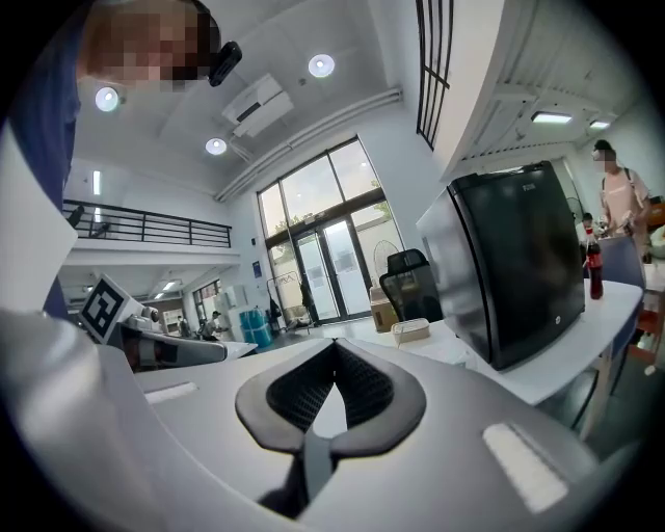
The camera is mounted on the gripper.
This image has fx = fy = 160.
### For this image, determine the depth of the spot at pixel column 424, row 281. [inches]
Around 46.7in.

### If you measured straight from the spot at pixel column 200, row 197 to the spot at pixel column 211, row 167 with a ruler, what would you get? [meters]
Around 1.030m.

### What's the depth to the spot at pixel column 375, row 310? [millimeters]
Around 2550mm.

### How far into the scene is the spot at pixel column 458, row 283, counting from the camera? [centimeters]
Around 38.4cm.

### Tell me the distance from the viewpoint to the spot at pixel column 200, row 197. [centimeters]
Around 384.7cm.

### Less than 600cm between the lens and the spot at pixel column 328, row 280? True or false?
True.

